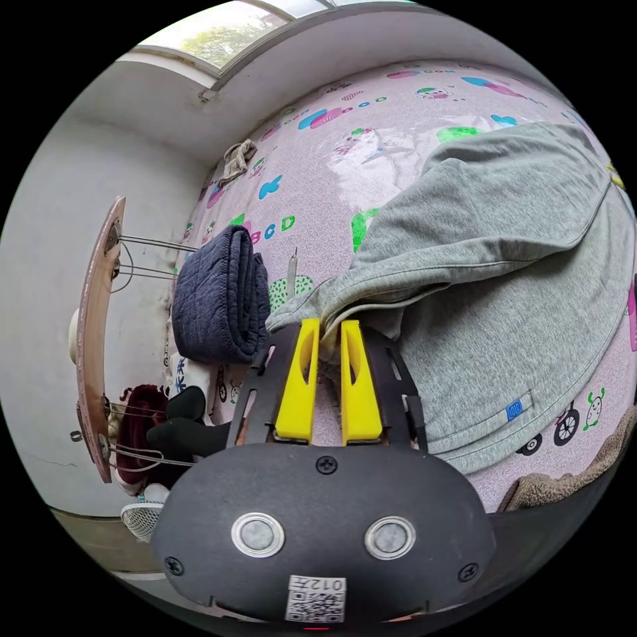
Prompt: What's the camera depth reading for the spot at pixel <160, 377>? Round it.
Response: 67 cm

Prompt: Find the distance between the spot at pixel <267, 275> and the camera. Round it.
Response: 33 cm

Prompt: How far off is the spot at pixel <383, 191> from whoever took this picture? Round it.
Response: 23 cm

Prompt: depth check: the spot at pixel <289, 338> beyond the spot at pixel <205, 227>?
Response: Nope

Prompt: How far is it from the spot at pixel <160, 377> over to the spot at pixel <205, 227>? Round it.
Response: 72 cm

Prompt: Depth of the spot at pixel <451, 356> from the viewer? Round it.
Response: 16 cm

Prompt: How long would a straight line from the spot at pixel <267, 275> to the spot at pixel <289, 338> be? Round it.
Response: 26 cm

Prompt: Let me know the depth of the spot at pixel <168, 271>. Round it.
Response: 73 cm

